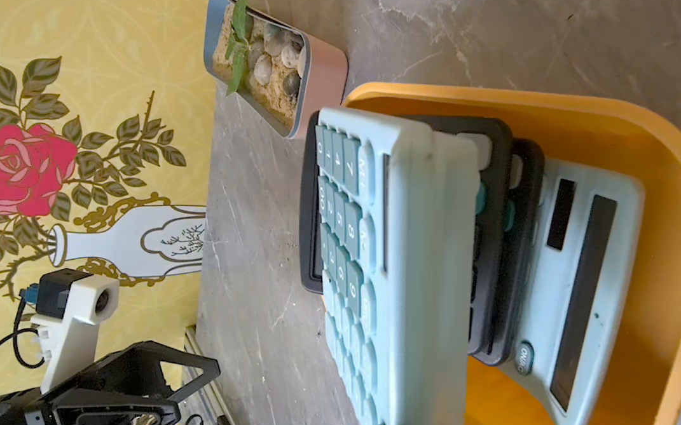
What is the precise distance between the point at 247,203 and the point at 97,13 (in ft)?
1.067

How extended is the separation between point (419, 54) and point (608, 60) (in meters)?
0.148

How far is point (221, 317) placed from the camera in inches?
27.66

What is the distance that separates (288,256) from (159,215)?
37.3cm

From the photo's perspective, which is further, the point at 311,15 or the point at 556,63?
the point at 311,15

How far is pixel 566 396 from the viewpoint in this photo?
19.0 cm

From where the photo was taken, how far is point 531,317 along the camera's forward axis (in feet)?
0.717

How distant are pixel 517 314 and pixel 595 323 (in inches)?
2.05

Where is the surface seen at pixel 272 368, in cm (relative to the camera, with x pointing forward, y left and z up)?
(55.1, 8.1, -18.4)

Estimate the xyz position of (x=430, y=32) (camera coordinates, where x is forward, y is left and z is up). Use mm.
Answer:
(325, -71, 128)

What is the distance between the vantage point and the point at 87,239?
2.441ft

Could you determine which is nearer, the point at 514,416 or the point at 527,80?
the point at 514,416

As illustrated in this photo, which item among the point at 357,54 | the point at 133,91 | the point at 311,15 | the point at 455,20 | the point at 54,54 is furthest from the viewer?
the point at 133,91

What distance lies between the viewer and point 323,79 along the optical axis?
0.401 metres

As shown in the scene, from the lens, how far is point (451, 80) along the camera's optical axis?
30.6 centimetres

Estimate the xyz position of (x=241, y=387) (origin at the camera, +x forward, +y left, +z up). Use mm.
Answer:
(638, 138, -238)

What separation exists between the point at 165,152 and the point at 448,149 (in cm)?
74.5

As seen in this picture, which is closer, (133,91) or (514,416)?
(514,416)

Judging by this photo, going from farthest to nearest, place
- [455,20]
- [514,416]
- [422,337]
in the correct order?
[455,20] → [514,416] → [422,337]

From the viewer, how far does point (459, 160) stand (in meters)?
0.081

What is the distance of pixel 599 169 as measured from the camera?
0.183m

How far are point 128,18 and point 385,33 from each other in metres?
0.471

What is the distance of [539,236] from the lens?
0.216 m
